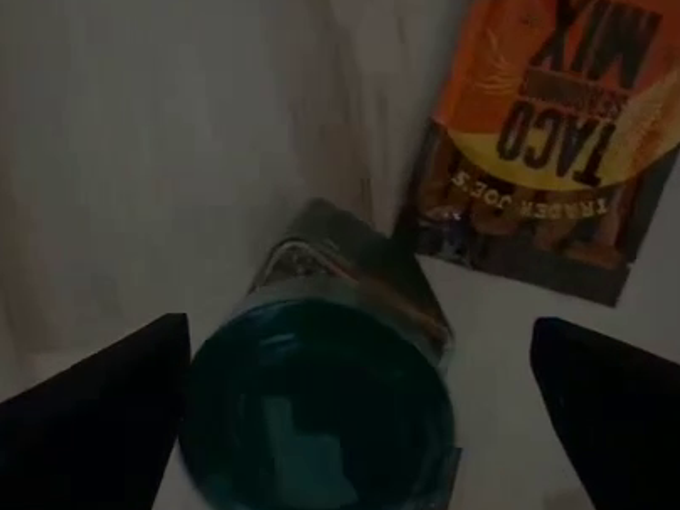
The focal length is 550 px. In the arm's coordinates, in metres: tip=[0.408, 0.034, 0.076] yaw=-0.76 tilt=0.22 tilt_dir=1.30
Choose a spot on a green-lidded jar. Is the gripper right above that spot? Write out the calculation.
Green-lidded jar: pixel (318, 435)
Spot straight below the gripper: (368, 334)
Error right in the picture ≈ -0.007 m
Error up in the picture ≈ -0.007 m
Picture right, in the arm's axes = (cos(yaw), sin(yaw)) = (cos(-0.76), sin(-0.76)) = (0.725, -0.689)
Picture up, in the arm's axes = (-sin(yaw), cos(yaw)) = (0.689, 0.725)
Move = error right × picture right + error up × picture up = -0.007 × (0.725, -0.689) + (-0.007) × (0.689, 0.725) = (-0.010, 0.000) m
Target = tip + move = (0.408, 0.034) + (-0.010, 0.000) = (0.398, 0.034) m
Length of the move = √((-0.010)² + 0.000²) = 0.010 m
Lined up (within 0.02 m)? 0.010 < 0.02, so yes
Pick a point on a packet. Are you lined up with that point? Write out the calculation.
Packet: pixel (600, 22)
Spot straight below the gripper: (368, 334)
Error right in the picture ≈ 0.066 m
Error up in the picture ≈ 0.074 m
Picture right, in the arm's axes = (cos(yaw), sin(yaw)) = (cos(-0.76), sin(-0.76)) = (0.725, -0.689)
Picture up, in the arm's axes = (-sin(yaw), cos(yaw)) = (0.689, 0.725)
Move = error right × picture right + error up × picture up = 0.066 × (0.725, -0.689) + 0.074 × (0.689, 0.725) = (0.099, 0.008) m
Target = tip + move = (0.408, 0.034) + (0.099, 0.008) = (0.507, 0.042) m
Length of the move = √(0.099² + 0.008²) = 0.099 m
Lined up (within 0.02 m)? 0.099 ≥ 0.02, so no
